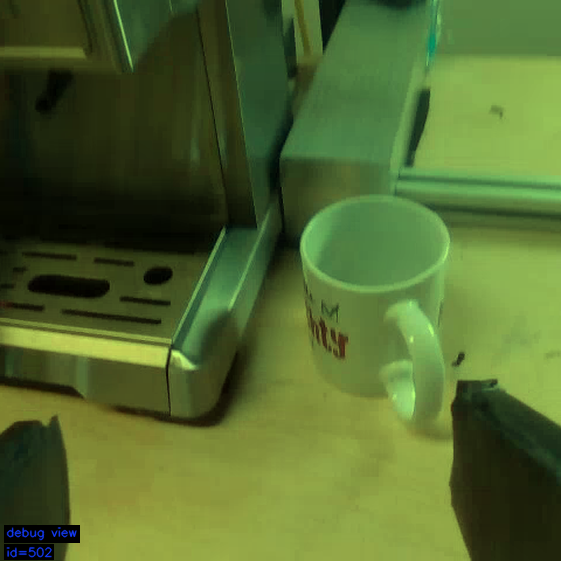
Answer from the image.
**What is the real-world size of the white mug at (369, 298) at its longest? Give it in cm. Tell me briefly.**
12.1 centimeters end to end.

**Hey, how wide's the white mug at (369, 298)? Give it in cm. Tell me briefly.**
Just about 7.6 centimeters.

